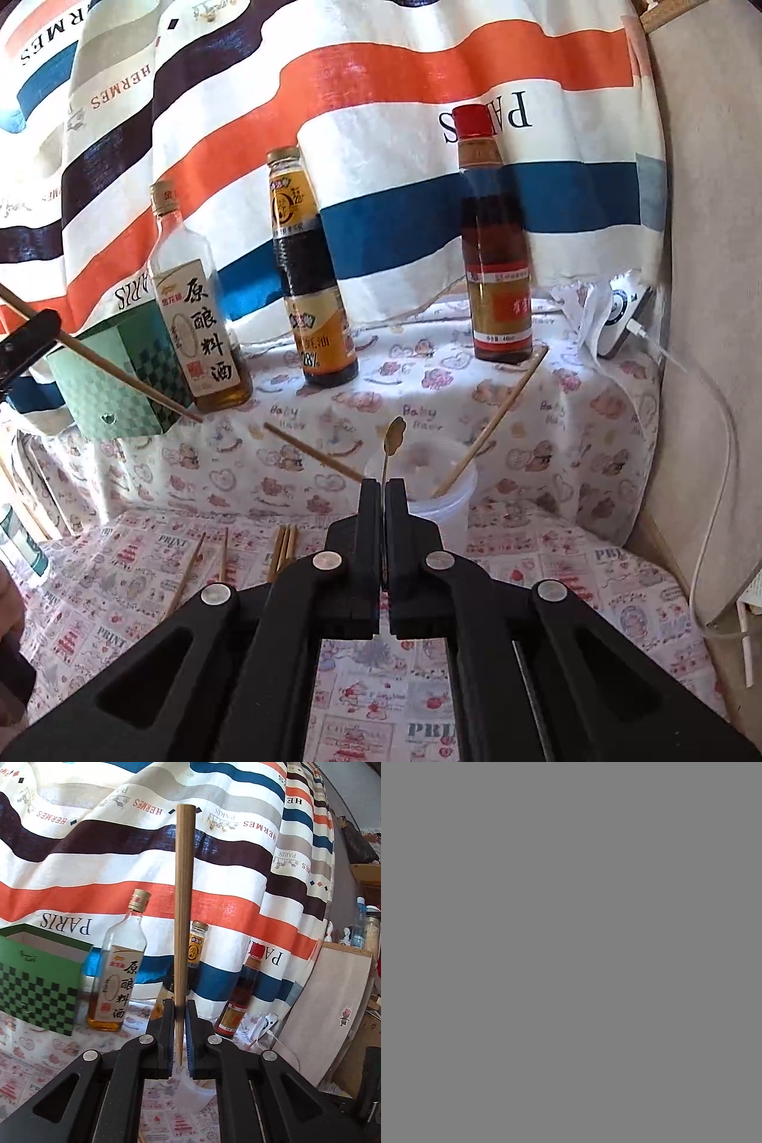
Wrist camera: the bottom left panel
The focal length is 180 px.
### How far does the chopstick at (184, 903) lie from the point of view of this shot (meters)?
Its depth is about 0.071 m.

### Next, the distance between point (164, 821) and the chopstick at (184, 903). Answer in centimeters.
Roughly 33.9 cm in a straight line.

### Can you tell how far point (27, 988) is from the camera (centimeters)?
Estimated at 17.7 cm.

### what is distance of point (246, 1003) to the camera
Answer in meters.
I'd say 0.431 m.

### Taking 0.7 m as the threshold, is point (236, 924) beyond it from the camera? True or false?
false

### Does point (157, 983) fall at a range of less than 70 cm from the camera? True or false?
true

